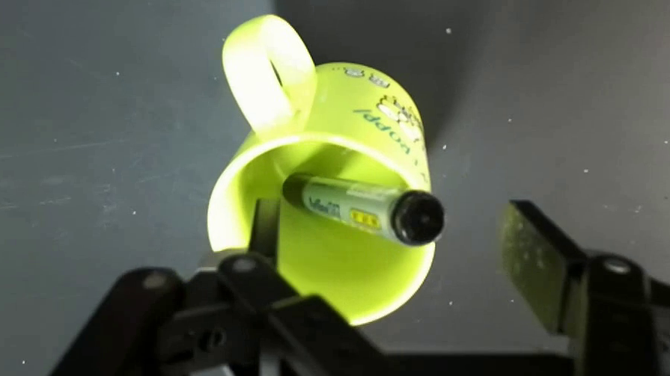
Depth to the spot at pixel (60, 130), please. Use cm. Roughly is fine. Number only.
31
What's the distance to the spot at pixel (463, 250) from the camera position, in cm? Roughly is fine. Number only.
32
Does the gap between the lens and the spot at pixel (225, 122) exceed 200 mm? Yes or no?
yes
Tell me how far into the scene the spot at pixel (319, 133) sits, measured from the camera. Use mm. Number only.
188
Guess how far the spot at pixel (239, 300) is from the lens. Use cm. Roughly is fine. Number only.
11
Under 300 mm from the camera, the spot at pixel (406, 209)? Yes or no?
yes
